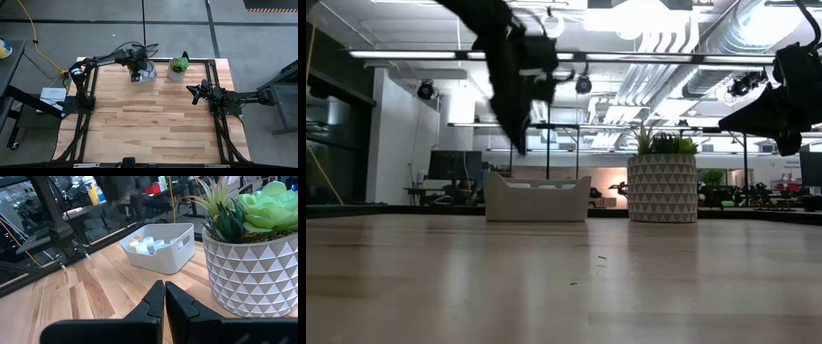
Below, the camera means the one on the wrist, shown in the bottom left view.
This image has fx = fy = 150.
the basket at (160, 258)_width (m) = 0.202
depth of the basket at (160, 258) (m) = 0.356
